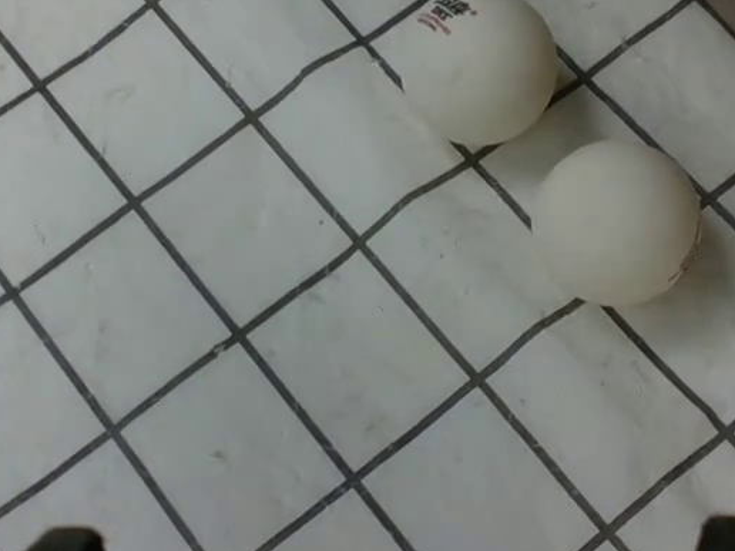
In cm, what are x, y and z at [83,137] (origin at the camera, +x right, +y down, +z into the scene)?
(-7.8, -3.8, 35.4)

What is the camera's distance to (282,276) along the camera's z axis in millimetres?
335

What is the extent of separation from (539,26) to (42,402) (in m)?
0.16

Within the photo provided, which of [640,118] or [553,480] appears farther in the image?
[640,118]

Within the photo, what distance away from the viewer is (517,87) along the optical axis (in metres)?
0.32

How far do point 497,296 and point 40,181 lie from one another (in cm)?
12.8

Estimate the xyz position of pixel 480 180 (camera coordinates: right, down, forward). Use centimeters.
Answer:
(3.0, -2.5, 34.1)

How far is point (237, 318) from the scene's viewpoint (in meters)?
0.33

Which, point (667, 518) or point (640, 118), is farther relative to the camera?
point (640, 118)

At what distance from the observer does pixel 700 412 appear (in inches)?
12.38

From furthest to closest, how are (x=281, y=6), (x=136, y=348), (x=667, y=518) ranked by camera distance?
(x=281, y=6)
(x=136, y=348)
(x=667, y=518)

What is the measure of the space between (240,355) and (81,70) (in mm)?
98

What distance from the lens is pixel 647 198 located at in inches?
11.82

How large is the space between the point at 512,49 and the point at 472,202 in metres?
0.04

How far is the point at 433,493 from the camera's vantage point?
1.022ft

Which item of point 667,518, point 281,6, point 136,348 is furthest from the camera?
point 281,6

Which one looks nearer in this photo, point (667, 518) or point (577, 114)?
point (667, 518)

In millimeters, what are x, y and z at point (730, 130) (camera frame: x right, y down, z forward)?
(96, -38, 343)

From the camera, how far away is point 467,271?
0.33 m

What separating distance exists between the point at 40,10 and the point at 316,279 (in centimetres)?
11.7

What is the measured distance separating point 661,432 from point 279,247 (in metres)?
0.11

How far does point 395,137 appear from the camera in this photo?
348mm

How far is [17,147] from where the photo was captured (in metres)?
0.35
